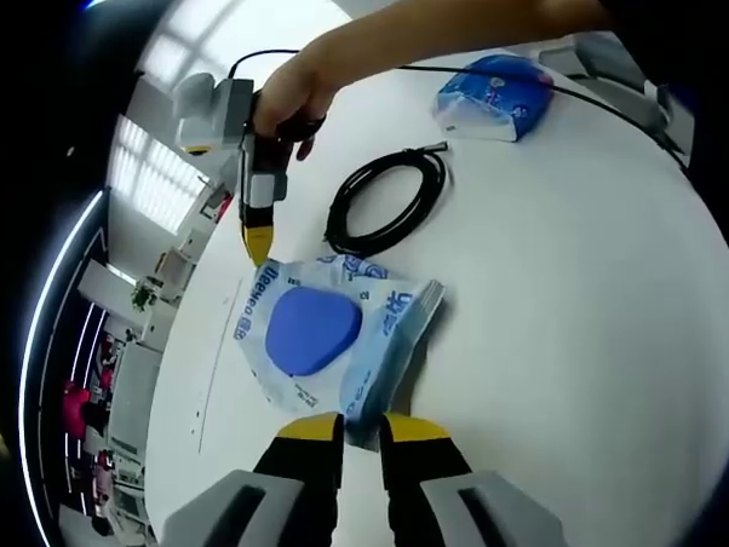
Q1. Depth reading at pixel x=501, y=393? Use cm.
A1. Around 10.3 cm.

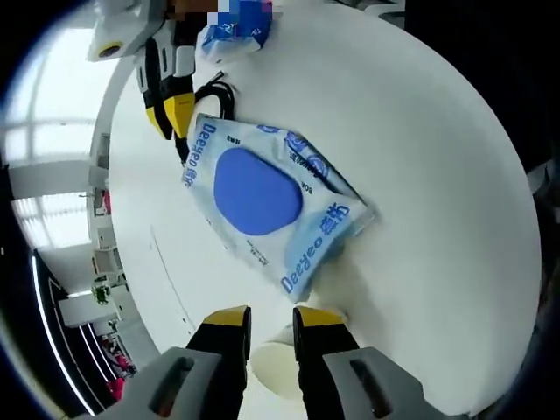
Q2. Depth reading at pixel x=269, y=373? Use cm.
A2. Around 11.1 cm.

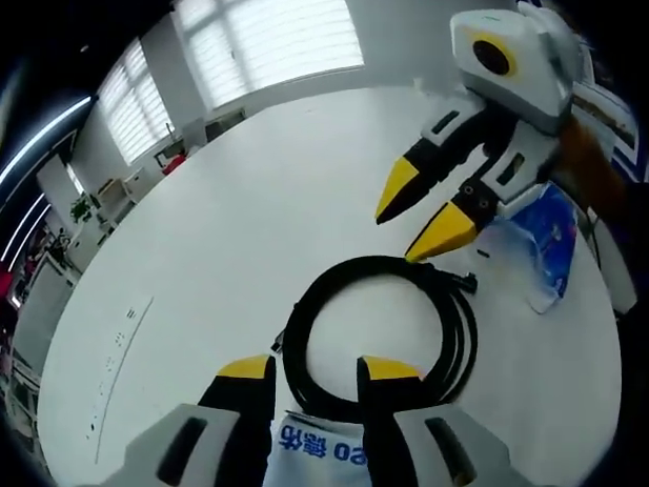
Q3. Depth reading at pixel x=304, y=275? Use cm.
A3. Around 20.3 cm.

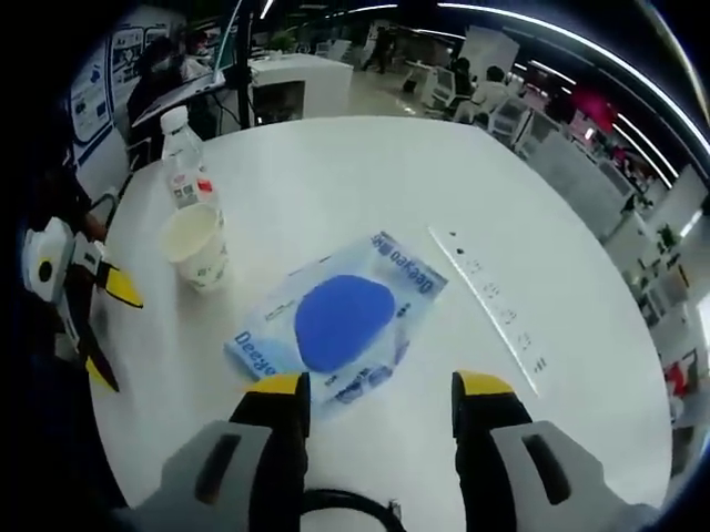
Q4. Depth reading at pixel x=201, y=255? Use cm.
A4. Around 15.9 cm.

